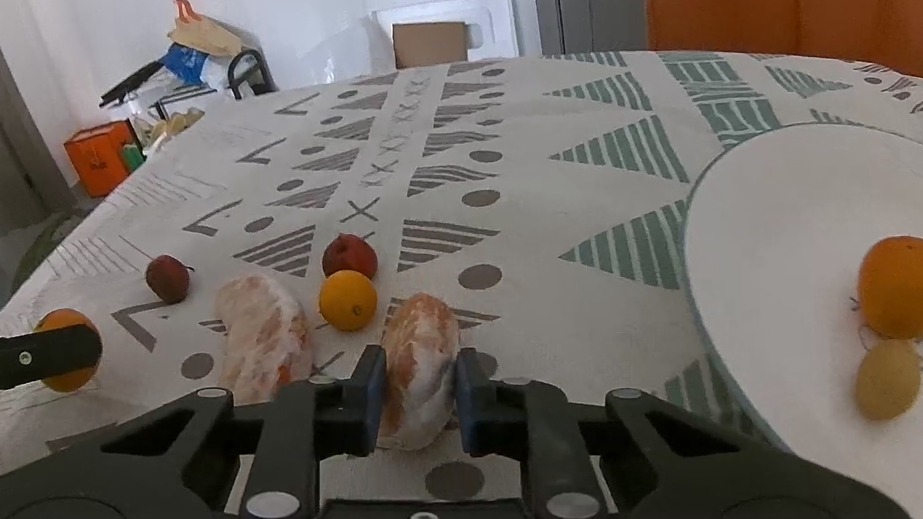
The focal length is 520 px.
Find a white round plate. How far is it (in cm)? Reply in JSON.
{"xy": [785, 217], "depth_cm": 17.8}
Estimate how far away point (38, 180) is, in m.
2.225
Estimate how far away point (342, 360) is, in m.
0.202
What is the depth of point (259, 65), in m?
1.758
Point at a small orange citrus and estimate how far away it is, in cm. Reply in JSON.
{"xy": [346, 297], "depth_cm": 20.6}
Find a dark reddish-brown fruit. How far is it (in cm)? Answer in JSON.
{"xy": [350, 254], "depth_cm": 22.9}
